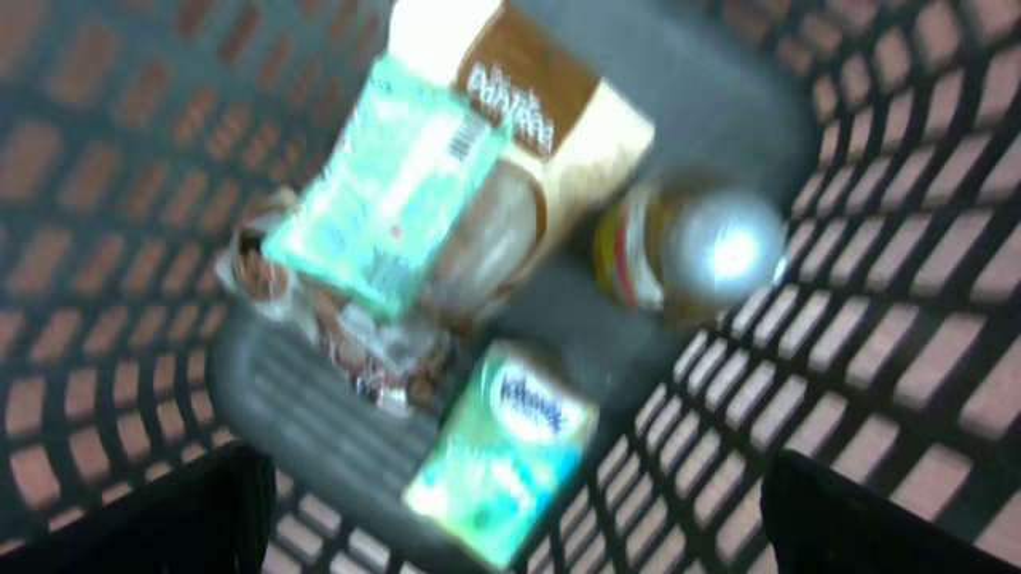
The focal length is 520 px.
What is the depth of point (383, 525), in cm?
31.8
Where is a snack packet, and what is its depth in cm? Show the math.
Pixel: (359, 238)
Edge pixels: (331, 284), (447, 91)
Size in pixels = √((447 - 331)² + (284 - 91)²) = 225 px
Real size ≈ 11.3 cm
Distance = focal length × real size / size in pixels = 520 × 11.3 / 225 = 26.1 cm
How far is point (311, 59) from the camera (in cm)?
24.0
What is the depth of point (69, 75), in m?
0.15
